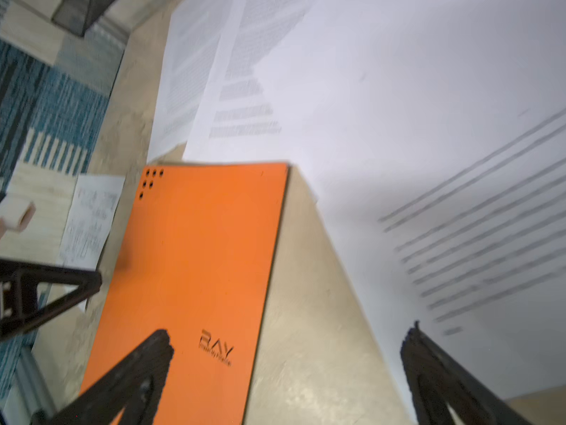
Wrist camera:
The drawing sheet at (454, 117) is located 5.9 inches from the end effector's fingertips.
